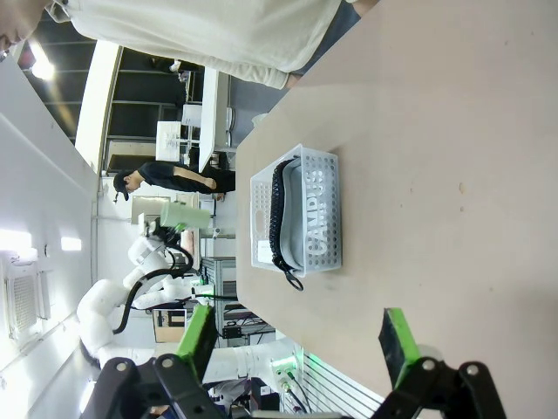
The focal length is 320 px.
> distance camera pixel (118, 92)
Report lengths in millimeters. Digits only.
4295
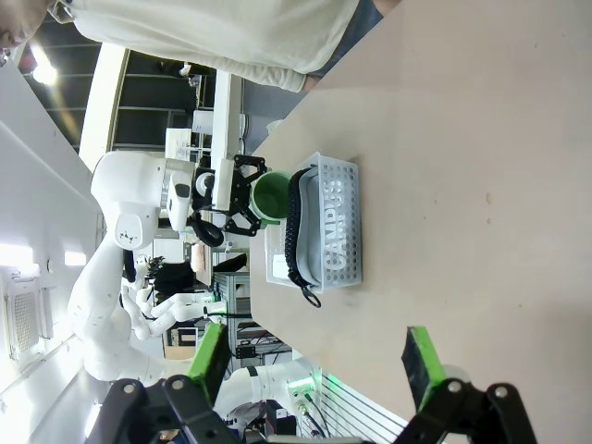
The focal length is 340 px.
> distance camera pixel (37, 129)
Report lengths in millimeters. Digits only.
2236
